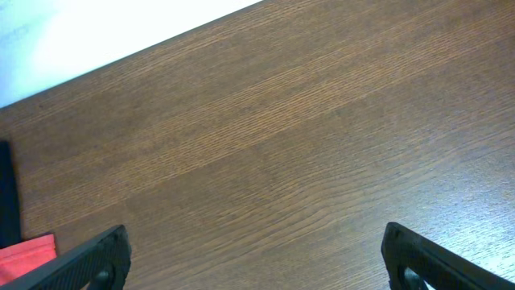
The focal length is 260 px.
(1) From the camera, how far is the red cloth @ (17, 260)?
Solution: 261 mm.
